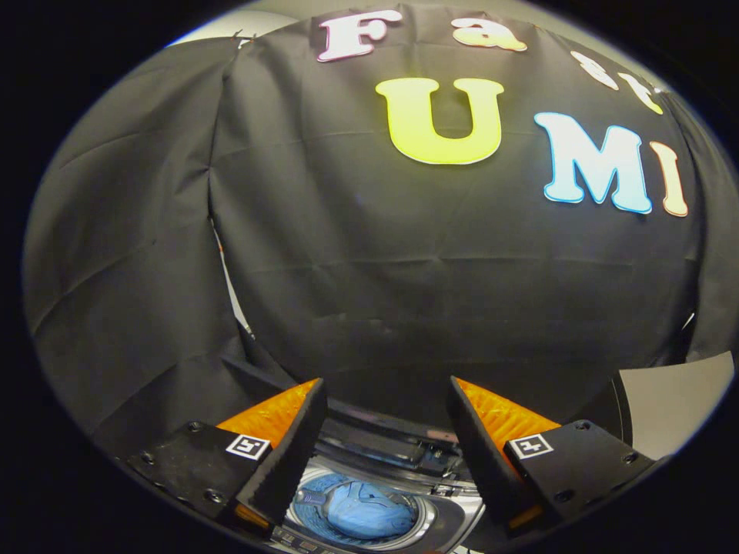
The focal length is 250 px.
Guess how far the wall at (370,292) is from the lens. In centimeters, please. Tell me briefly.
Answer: From the viewpoint of this photo, the wall at (370,292) is 70.5 cm away.
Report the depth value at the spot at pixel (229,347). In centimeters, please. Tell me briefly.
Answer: The z-distance from the camera to the spot at pixel (229,347) is 64.8 cm.
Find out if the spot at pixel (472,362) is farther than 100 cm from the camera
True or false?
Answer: False.
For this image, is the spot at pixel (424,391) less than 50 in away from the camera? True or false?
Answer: True.
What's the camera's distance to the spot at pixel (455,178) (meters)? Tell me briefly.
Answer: The camera is separated from the spot at pixel (455,178) by 0.557 m.
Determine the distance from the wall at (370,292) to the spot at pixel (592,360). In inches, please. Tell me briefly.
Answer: The estimated distance from the spot at pixel (592,360) to the wall at (370,292) is 32.2 in.
